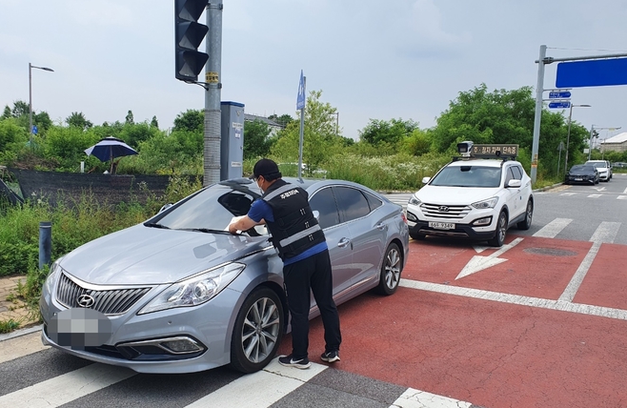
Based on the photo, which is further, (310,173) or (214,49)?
(310,173)

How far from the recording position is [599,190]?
105ft

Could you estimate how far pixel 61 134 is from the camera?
22.7m

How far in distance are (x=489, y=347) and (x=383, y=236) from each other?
186cm

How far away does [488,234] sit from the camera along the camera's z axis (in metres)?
10.00

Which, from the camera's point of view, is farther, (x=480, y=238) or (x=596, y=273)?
(x=480, y=238)

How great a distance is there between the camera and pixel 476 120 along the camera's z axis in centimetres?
3616

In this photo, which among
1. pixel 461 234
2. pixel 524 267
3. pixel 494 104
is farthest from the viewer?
pixel 494 104

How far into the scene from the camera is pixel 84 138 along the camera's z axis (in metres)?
23.3

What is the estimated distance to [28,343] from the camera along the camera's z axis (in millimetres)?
4797

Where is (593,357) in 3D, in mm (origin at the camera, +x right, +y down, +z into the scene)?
(2521, 1379, 4754)

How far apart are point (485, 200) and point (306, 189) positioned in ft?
18.9

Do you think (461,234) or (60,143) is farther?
(60,143)

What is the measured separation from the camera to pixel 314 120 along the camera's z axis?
24.2m

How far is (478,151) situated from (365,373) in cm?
1390

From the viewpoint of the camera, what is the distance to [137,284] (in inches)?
149

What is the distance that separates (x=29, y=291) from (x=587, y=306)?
653 cm

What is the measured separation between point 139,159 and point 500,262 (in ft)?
59.6

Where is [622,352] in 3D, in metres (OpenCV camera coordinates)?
(2.86, 1.37, 4.89)

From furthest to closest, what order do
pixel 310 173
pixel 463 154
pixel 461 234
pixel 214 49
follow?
pixel 310 173, pixel 463 154, pixel 461 234, pixel 214 49

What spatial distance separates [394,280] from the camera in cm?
673

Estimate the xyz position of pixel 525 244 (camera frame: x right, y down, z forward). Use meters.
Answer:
(4.34, 0.83, 10.81)

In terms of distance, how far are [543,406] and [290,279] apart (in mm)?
2077
